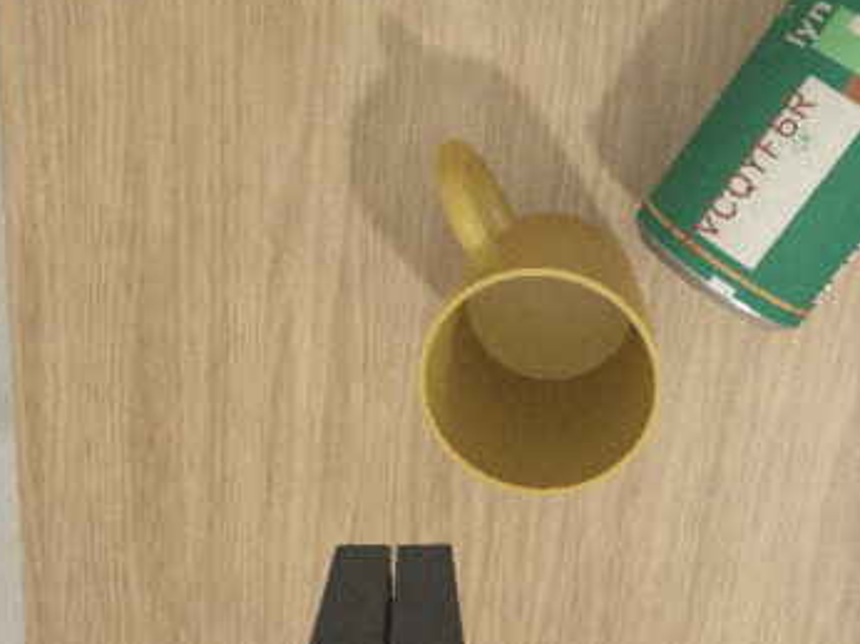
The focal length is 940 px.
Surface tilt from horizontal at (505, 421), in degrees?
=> 88
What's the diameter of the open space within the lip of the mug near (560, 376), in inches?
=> 2.7
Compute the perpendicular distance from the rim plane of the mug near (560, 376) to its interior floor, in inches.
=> 3.2
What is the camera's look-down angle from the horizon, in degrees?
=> 68
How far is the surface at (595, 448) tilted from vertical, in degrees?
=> 1
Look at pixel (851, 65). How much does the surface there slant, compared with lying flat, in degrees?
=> 22
